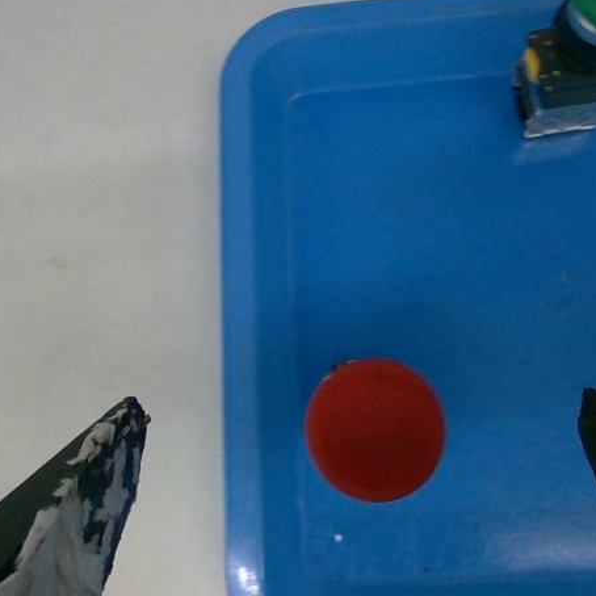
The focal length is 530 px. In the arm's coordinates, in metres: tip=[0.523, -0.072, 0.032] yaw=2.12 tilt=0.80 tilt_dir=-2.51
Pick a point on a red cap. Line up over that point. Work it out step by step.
Red cap: pixel (374, 428)
Where the gripper would land: (370, 416)
Gap right in the picture ~ 0.002 m
Gap up in the picture ~ -0.003 m
Picture right, in the arm's axes = (cos(yaw), sin(yaw)) = (cos(2.12), sin(2.12)) = (-0.522, 0.853)
Picture up, in the arm's axes = (-sin(yaw), cos(yaw)) = (-0.853, -0.522)
Move = gap right * picture right + gap up * picture up = 0.002 * (-0.522, 0.853) + (-0.003) * (-0.853, -0.522) = (0.002, 0.003) m
Target = tip + move = (0.523, -0.072) + (0.002, 0.003) = (0.525, -0.069) m
Length of the move = sqrt(0.002**2 + 0.003**2) = 0.004 m
Already lined up (within 0.02 m)? 0.004 < 0.02, so yes
